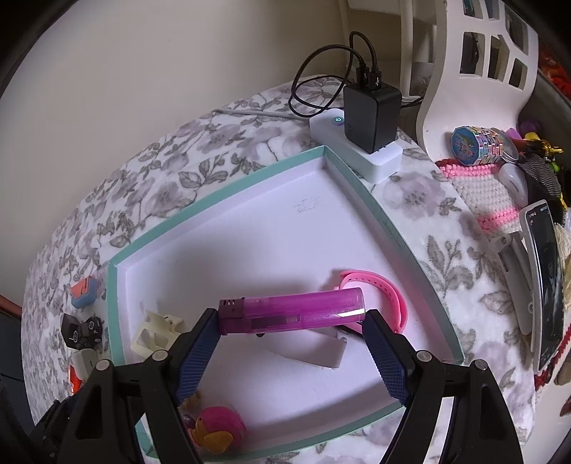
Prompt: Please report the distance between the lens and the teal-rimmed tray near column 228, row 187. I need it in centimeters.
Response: Looks like 20.9 cm.

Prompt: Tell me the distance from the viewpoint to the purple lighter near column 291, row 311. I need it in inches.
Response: Approximately 4.4 in.

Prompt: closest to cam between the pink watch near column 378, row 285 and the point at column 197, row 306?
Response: The pink watch near column 378, row 285 is in front.

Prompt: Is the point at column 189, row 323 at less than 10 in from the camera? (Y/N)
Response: Y

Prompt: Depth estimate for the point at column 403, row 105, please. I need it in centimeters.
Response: It's about 27.0 cm away.

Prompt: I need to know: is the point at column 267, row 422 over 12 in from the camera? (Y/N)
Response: N

